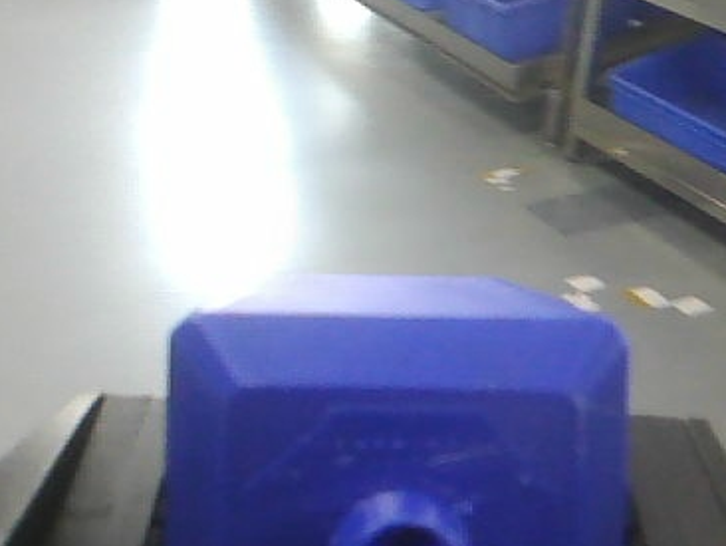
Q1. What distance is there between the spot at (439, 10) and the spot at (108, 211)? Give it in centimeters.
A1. about 112.5 centimeters

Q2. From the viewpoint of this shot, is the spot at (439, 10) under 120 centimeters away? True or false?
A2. false

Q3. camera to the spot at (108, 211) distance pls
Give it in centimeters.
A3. about 216.8 centimeters

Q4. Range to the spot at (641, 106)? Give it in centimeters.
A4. about 223.8 centimeters

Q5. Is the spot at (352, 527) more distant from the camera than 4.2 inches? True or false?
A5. false

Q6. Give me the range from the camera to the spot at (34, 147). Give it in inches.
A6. about 95.0 inches

